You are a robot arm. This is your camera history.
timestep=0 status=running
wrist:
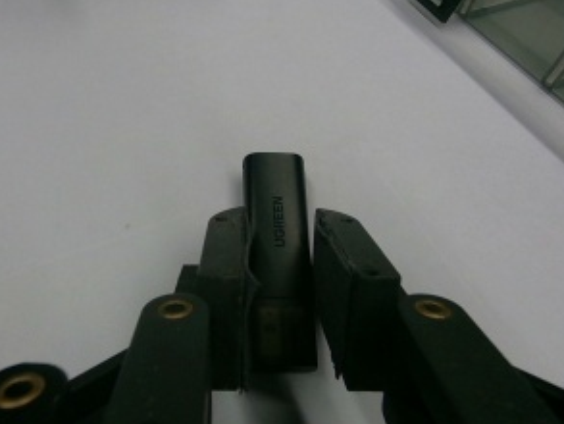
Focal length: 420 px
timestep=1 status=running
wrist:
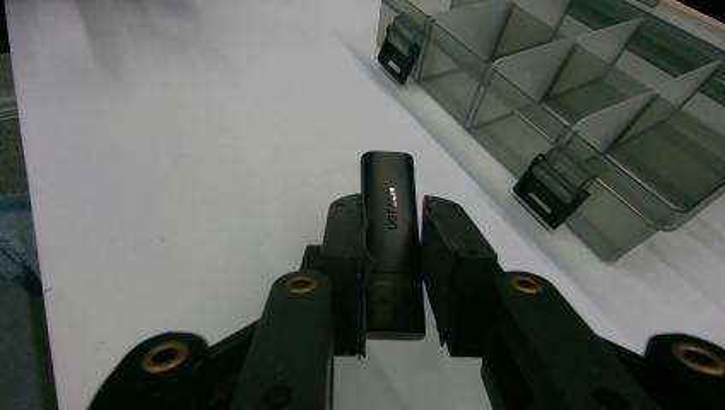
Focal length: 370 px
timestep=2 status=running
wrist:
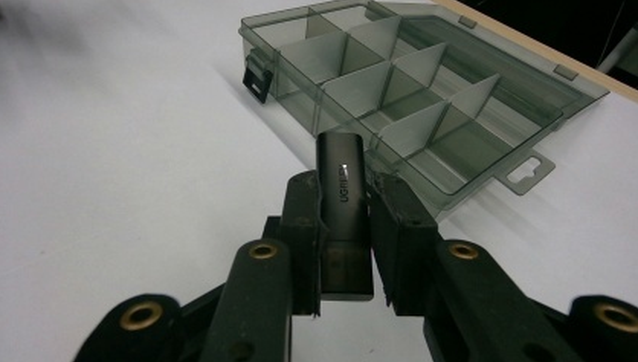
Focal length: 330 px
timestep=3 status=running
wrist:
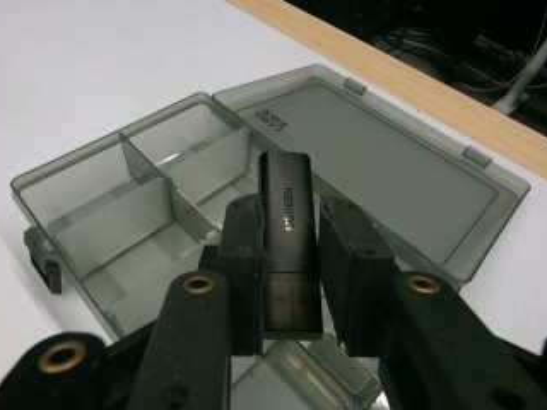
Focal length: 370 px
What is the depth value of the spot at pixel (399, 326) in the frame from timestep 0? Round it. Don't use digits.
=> Seven centimetres.
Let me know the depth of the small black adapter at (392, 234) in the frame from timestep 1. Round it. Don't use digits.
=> Nine centimetres.
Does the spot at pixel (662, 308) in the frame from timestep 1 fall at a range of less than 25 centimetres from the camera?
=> Yes.
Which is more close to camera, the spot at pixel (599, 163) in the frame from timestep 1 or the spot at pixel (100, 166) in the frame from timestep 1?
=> The spot at pixel (599, 163) in the frame from timestep 1.
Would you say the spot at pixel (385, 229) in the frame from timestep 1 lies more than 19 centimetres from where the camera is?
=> No.
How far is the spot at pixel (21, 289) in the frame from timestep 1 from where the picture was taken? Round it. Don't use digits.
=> Twenty-one centimetres.
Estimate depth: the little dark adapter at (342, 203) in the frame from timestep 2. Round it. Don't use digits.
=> Nine centimetres.
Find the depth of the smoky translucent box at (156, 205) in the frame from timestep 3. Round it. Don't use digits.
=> Twenty-one centimetres.
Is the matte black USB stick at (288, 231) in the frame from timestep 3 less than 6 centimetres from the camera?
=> No.
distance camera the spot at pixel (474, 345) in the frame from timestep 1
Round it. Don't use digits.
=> Seven centimetres.
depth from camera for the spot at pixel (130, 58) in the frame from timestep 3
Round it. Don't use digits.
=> Thirty-four centimetres.
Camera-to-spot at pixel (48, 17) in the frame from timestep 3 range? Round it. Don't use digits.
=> Thirty-seven centimetres.
